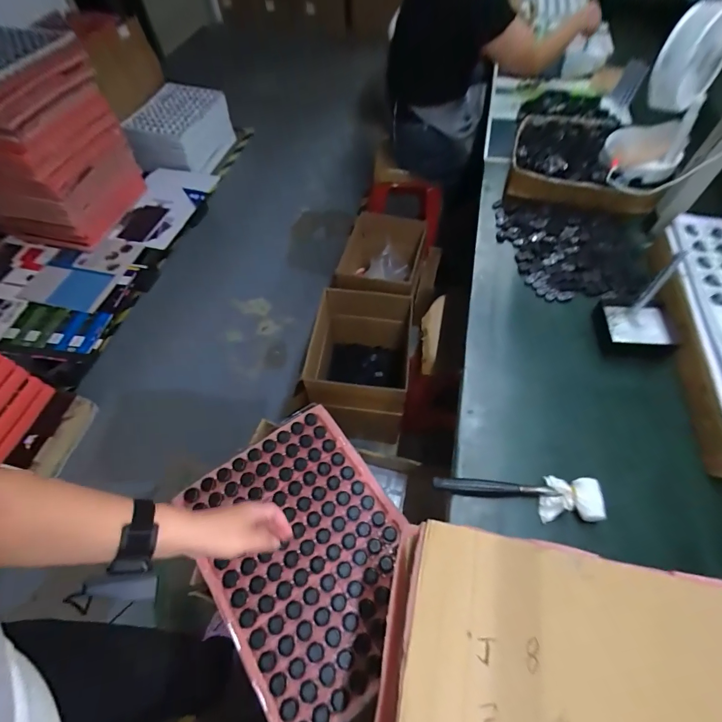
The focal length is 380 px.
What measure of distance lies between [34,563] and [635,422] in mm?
817

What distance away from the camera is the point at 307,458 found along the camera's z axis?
2.756 ft

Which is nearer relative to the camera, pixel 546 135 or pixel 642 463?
pixel 642 463

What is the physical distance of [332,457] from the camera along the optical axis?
83.8 cm

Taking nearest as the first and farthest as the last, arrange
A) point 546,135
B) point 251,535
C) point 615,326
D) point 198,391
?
point 251,535 < point 615,326 < point 546,135 < point 198,391

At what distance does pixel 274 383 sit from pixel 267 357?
0.354ft

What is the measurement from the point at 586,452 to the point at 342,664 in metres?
0.548

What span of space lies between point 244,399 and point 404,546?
120.4 centimetres

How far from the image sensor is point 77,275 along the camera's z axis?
162.8 centimetres

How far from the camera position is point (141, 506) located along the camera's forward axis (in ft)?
1.394

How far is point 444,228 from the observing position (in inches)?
57.19

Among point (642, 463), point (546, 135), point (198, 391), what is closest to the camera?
point (642, 463)

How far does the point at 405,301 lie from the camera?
3.928 feet

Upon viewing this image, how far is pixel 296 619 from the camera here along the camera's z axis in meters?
0.684

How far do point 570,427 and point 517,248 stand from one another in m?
0.397

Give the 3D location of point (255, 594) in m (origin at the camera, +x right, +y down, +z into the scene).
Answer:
(-0.198, 0.436, 0.708)

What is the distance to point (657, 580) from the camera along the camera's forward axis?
0.416m

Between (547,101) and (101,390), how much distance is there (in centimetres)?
186.7

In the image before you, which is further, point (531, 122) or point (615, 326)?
point (531, 122)

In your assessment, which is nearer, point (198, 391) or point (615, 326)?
point (615, 326)

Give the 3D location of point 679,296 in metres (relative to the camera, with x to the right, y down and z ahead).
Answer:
(0.556, -0.113, 0.661)

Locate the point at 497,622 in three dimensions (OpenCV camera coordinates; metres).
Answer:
(0.149, 0.285, 0.413)

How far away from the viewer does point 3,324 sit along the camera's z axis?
1.492 meters
